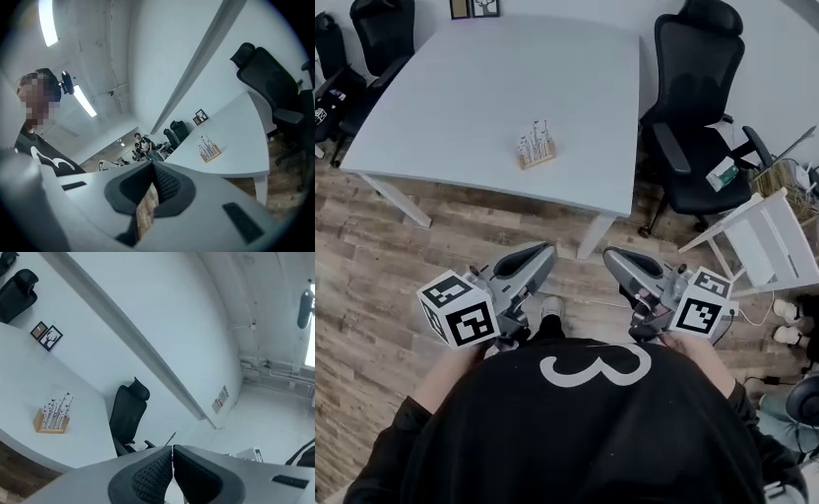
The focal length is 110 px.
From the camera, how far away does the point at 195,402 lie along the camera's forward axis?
1624 millimetres

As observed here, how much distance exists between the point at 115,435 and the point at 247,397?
9.326ft

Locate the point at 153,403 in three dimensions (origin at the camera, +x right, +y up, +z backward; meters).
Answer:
(-0.056, -0.330, -1.405)

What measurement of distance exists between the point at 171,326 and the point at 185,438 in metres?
1.834

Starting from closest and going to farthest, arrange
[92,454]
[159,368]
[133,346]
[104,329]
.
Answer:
1. [92,454]
2. [104,329]
3. [133,346]
4. [159,368]

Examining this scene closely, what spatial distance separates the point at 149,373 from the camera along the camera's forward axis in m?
1.324

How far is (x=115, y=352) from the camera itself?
112.2 cm

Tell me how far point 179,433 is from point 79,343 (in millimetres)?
1839

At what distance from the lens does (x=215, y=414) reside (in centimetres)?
192.9

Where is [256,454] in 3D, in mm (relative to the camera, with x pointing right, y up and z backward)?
(209, -160, -147)

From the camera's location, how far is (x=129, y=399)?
3.569 ft

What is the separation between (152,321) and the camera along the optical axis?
1.109 m

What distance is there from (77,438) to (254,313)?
244.4 cm

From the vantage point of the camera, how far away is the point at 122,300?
93.8cm

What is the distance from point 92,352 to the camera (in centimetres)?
102.5

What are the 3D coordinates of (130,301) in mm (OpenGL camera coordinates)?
(-266, 727, -974)

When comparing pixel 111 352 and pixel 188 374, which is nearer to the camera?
pixel 111 352

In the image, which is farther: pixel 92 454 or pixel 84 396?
pixel 84 396

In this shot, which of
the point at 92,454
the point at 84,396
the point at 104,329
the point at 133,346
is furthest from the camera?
the point at 133,346

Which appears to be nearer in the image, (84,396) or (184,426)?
(84,396)

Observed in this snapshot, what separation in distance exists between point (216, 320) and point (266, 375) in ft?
5.898

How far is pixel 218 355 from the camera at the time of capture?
170.2 centimetres

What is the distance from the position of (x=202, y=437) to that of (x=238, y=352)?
200.5 cm
